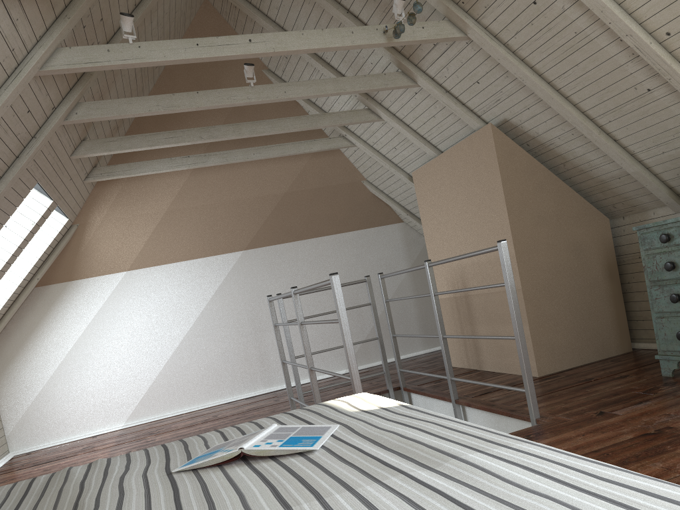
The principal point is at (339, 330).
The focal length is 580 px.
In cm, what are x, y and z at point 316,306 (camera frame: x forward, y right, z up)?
(543, -22, 23)

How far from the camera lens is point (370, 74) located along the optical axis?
3.43m

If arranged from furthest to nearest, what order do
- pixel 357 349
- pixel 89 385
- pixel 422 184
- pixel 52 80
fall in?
pixel 357 349, pixel 89 385, pixel 422 184, pixel 52 80

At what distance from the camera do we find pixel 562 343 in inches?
141

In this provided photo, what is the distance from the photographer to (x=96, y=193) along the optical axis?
4.49 m

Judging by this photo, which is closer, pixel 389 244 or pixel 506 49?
pixel 506 49

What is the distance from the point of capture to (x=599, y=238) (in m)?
3.66

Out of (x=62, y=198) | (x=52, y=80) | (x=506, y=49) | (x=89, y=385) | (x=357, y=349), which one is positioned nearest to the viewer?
(x=52, y=80)

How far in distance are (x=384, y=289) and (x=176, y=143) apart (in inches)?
65.3

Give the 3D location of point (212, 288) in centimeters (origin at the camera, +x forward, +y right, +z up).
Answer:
(515, -113, 37)

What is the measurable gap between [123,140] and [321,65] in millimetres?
1378

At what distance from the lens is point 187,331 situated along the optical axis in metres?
5.10

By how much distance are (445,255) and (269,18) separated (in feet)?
6.52

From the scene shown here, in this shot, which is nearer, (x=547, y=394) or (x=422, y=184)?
(x=547, y=394)

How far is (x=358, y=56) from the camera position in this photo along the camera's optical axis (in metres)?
3.65

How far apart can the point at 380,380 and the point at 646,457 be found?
110 inches

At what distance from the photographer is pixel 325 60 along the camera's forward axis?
12.7ft

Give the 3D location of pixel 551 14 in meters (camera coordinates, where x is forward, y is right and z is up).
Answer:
(2.61, 0.95, 1.41)

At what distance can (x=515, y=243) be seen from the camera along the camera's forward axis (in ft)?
11.4

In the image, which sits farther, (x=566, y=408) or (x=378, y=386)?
(x=378, y=386)

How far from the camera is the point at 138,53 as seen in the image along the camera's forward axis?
98.1 inches

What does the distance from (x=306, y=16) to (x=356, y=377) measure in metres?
2.43

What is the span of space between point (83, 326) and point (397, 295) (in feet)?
9.26
